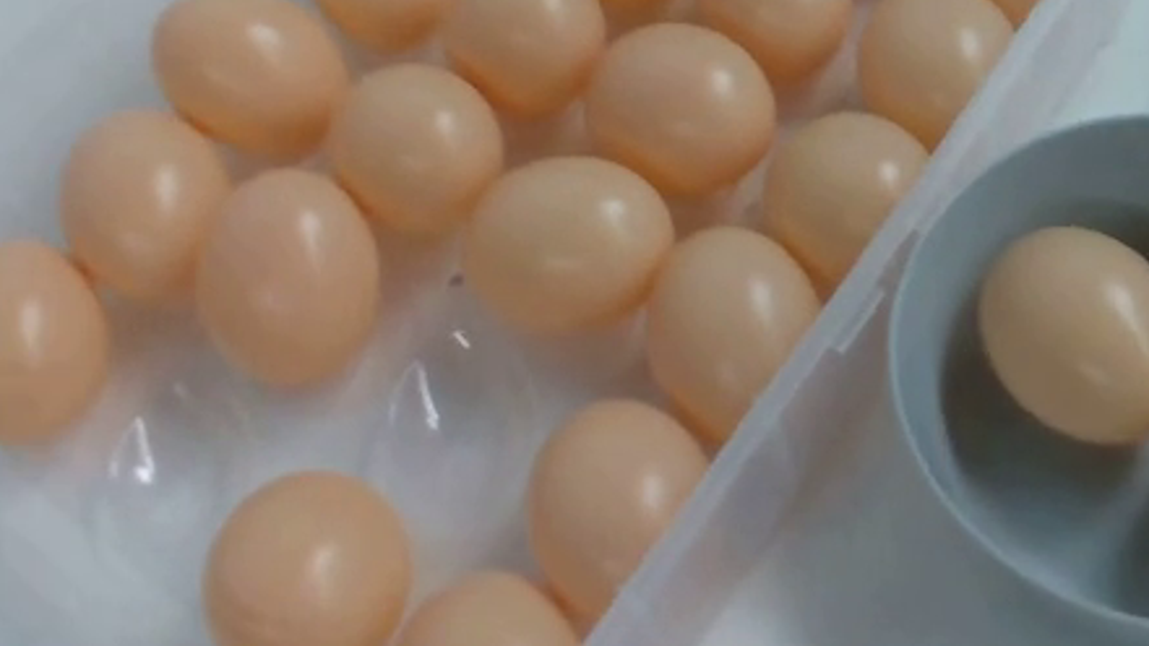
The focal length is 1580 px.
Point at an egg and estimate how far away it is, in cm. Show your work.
Location: (313, 561)
Edges: (204, 582), (410, 582)
Size in the image = 410 - 204 = 206 px
Actual size ~ 4.3 cm
Distance = focal length * actual size / size in the image = 1580 * 4.3 / 206 = 33.0 cm
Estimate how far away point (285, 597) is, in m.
0.336
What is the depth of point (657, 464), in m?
0.345
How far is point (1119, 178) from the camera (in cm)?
37.5
